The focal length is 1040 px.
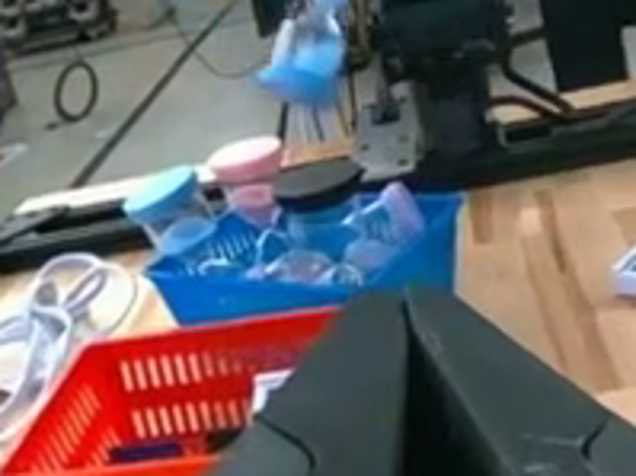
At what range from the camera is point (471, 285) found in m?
0.596

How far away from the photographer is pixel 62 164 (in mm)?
3934

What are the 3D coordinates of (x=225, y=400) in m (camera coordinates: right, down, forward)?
(-0.045, 0.077, 0.507)

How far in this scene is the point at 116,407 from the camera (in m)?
0.512

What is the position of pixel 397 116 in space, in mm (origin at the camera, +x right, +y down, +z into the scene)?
(65, -100, 842)

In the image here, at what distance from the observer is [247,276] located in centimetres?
54.6

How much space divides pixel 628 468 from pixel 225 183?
0.527 meters

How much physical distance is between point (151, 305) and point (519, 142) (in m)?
0.287

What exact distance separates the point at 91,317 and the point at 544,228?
286 mm

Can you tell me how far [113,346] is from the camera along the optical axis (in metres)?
0.508

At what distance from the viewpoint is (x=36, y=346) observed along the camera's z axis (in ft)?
2.008

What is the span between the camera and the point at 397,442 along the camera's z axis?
7.3cm

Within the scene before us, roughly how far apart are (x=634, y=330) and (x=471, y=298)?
0.099m

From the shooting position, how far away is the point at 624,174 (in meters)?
0.691

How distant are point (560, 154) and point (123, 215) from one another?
0.341 m

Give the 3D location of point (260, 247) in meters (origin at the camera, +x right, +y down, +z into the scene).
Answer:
(-0.032, 0.004, 0.573)

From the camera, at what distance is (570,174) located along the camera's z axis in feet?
2.338
